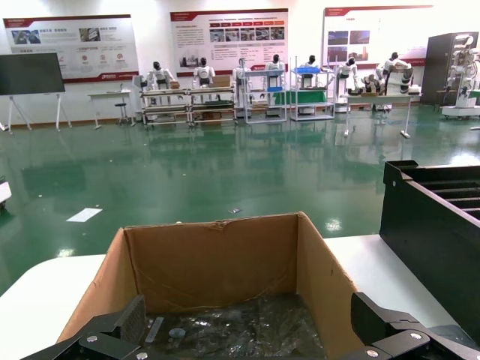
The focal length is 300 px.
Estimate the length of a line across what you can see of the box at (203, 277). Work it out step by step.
True size ≈ 25.1 cm
Opposite edges: (98, 270), (355, 288)
Size in the image = √((355 - 98)² + (288 - 270)²) = 258 px
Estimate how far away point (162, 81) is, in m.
5.71
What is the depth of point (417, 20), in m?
6.07
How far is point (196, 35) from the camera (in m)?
5.90
